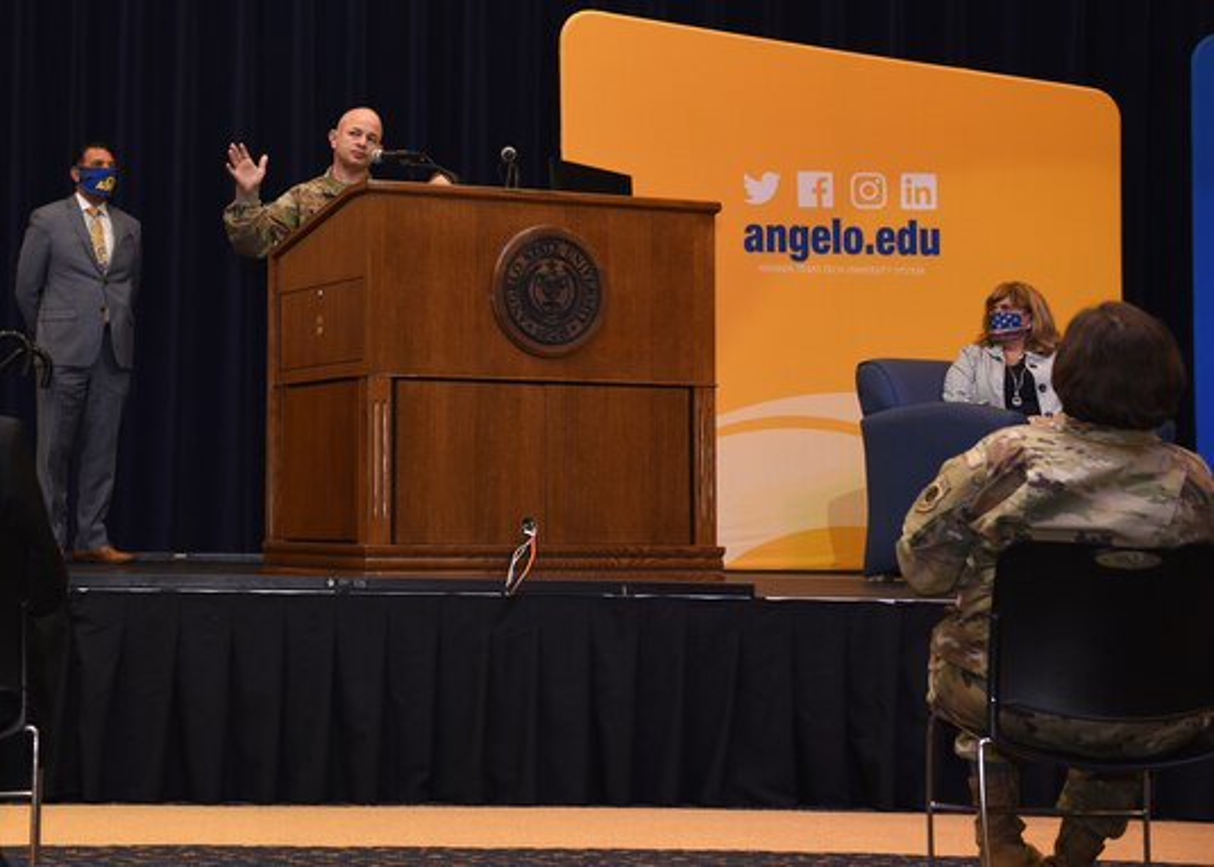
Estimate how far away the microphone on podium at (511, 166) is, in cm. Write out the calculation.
Endpoints: (508, 145), (510, 188)
Physical span ≈ 10.6 cm
Span in pixels = sqrt((510 - 508)^2 + (188 - 145)^2) = 43 px
Focal length ≈ 1920 px
Distance from the camera = focal length * physical span / span in pixels = 1920 * 10.6 / 43 = 473.3 cm
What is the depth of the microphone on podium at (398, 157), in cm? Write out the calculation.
Endpoints: (372, 155), (431, 160)
Physical span ≈ 14.3 cm
Span in pixels = sqrt((431 - 372)^2 + (160 - 155)^2) = 59 px
Distance from the camera = focal length * physical span / span in pixels = 1920 * 14.3 / 59 = 465.4 cm
